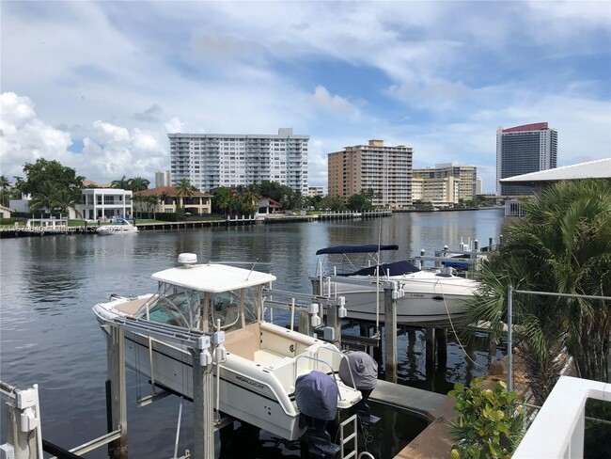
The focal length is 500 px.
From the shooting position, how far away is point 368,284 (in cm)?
1812

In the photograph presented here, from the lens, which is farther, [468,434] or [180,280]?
[180,280]

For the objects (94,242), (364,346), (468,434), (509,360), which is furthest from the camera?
(94,242)

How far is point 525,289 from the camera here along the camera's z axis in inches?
312

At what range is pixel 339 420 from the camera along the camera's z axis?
1145 centimetres

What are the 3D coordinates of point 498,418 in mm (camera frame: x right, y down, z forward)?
(2334, 2277, 6008)

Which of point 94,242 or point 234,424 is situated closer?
point 234,424

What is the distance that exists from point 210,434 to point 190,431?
4174 mm

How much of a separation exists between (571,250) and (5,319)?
24.9m

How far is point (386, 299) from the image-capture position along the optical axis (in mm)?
14352

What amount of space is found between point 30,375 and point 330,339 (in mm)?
10546

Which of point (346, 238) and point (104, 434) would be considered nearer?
point (104, 434)

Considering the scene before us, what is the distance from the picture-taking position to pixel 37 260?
47.7m

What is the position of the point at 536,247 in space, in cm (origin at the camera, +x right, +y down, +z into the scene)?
(376, 30, 809)

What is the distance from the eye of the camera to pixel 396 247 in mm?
22031

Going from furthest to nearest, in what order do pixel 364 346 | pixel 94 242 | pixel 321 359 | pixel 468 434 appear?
pixel 94 242 > pixel 364 346 > pixel 321 359 > pixel 468 434

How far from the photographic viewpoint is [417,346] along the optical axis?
20.1m

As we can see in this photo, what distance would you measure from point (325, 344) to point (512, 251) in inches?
185

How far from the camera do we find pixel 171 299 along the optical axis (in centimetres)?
1188

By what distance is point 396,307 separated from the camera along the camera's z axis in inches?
620

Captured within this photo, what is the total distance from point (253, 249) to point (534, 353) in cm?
5206

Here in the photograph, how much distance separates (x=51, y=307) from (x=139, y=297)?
1397 cm

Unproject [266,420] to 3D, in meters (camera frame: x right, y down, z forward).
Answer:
(-0.76, 3.72, 9.66)
